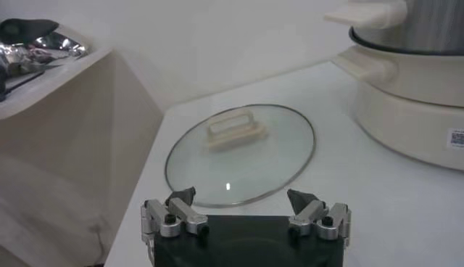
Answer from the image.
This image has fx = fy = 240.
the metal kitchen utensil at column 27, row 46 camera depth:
0.527 meters
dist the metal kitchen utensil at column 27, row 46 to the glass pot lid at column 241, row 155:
0.539 meters
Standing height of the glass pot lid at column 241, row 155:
0.060 meters
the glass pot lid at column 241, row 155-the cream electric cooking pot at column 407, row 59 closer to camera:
The cream electric cooking pot
